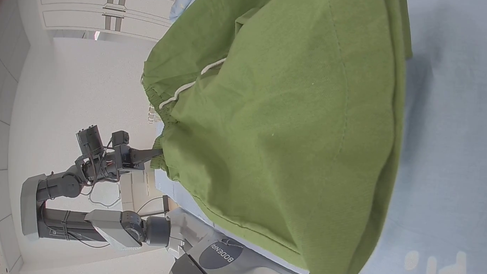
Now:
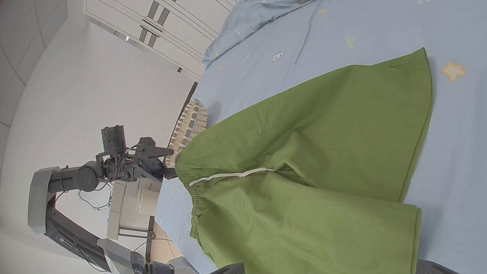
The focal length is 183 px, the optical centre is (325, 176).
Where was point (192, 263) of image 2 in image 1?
[186, 208]
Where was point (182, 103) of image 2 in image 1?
hidden
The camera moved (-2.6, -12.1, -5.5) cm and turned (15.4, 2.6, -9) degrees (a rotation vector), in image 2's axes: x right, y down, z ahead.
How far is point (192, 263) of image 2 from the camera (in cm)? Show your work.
Same point in image 1: (186, 208)
Lens distortion: too large to triangulate
Estimated depth: about 42.1 cm
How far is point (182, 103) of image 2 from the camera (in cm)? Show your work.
Same point in image 1: hidden, so can't triangulate
Estimated depth: about 286.6 cm
